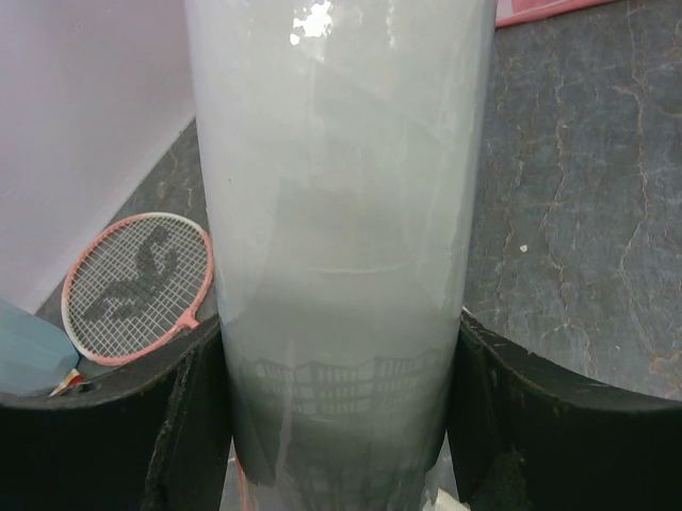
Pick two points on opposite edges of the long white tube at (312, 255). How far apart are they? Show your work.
Actual span ≈ 5.6 cm
Edges: (215, 255), (466, 255)
Span in pixels = 466 − 215 = 251 px
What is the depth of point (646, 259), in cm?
33.7
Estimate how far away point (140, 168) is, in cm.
65.1
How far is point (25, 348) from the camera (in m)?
0.412
